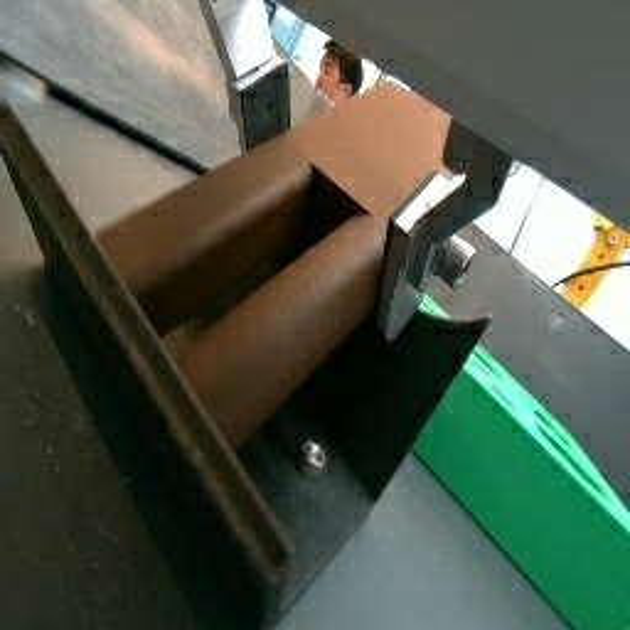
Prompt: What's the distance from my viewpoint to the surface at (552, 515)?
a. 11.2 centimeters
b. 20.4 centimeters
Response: b

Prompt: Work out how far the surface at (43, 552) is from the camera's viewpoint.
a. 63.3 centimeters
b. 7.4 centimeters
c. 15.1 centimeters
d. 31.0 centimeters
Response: b

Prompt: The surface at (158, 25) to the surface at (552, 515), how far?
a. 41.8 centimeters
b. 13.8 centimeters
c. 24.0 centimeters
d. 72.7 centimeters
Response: a

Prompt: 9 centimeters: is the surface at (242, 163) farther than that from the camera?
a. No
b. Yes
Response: b

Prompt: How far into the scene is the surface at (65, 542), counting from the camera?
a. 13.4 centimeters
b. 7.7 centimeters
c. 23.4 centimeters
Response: b

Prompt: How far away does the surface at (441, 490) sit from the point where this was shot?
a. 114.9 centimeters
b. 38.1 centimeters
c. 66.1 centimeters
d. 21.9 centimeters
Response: d

